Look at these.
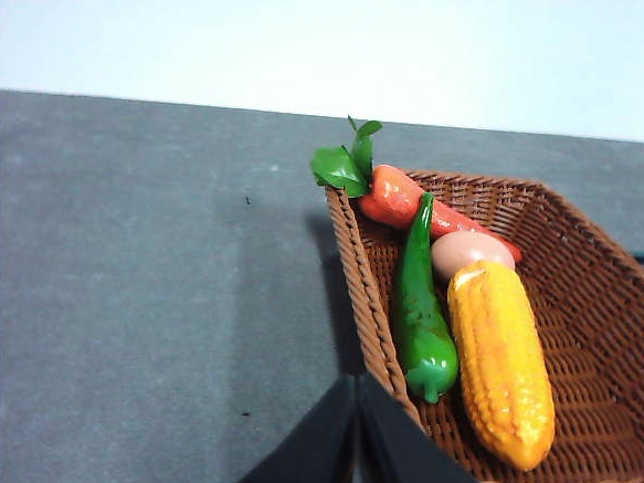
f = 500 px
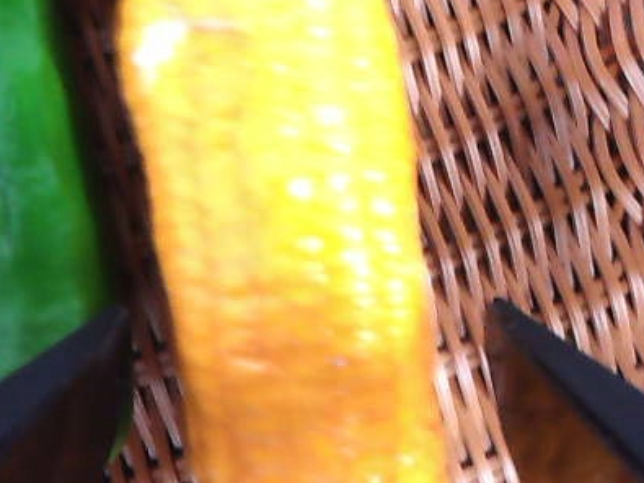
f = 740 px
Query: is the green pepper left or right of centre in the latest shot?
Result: left
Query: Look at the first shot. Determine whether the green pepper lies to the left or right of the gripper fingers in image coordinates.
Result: right
